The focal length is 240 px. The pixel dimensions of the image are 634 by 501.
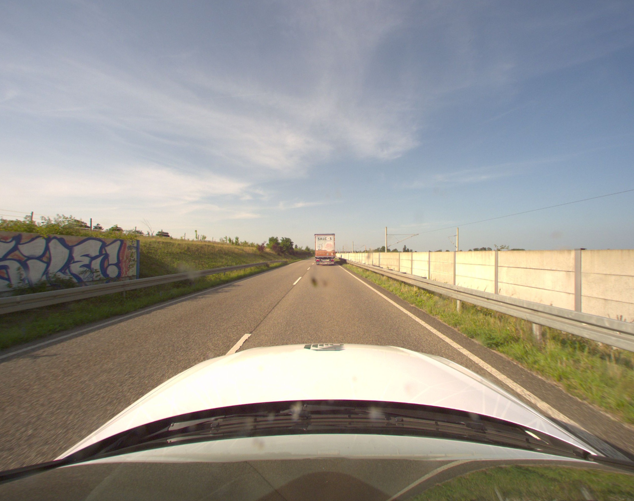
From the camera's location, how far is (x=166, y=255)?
719 inches

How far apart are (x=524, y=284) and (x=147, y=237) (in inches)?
1311

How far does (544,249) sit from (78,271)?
67.1ft

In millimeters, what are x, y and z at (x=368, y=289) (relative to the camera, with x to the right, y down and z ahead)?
(2125, 1617, 10127)

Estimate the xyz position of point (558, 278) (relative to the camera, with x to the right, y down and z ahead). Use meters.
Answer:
(11.76, 1.35, 11.69)

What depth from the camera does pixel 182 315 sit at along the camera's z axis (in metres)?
6.40

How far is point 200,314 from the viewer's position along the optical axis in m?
6.48

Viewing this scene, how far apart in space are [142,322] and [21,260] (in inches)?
184

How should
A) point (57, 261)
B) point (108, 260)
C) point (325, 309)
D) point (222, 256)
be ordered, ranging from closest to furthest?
point (325, 309) < point (57, 261) < point (108, 260) < point (222, 256)

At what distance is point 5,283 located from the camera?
6726mm

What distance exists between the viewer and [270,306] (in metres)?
7.18

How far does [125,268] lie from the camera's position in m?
10.6

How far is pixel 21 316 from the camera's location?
6.80 m

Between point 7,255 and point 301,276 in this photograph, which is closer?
point 7,255

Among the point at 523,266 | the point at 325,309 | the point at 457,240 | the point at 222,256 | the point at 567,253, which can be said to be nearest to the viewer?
the point at 325,309

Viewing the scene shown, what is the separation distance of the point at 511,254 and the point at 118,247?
20560 millimetres

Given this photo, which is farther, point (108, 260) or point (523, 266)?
point (523, 266)

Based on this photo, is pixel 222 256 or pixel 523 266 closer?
pixel 523 266

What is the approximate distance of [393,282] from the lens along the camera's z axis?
11098mm

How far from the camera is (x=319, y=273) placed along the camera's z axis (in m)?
20.1

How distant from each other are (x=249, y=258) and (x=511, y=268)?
3052cm

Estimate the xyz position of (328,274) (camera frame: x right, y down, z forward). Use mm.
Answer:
(854, 1782, 18058)

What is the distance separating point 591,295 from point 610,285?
0.87 m
